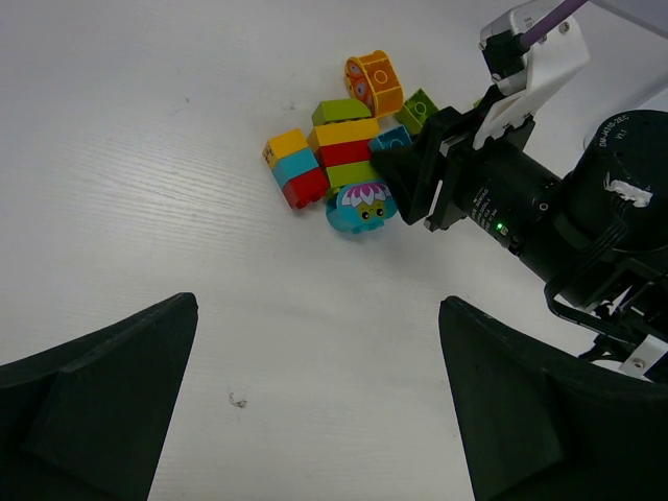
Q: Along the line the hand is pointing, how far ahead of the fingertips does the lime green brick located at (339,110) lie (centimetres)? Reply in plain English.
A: Counting only the direction the gripper points, the lime green brick located at (339,110) is ahead of the jaw tips by 25.3 centimetres.
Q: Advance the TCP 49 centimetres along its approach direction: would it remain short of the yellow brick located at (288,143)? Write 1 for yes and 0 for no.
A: 0
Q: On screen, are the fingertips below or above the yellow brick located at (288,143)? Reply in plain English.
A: The fingertips appear below the yellow brick located at (288,143) in the image.
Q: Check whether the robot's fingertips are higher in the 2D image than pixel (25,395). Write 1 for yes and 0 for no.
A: 1.
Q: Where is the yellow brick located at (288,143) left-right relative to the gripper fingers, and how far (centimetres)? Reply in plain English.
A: Compared with the fingertips, the yellow brick located at (288,143) sits off to the side by 3.1 centimetres to the left.
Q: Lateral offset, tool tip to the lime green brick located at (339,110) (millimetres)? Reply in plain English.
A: The left-right offset of the lime green brick located at (339,110) with respect to the end effector is 13 millimetres to the right.
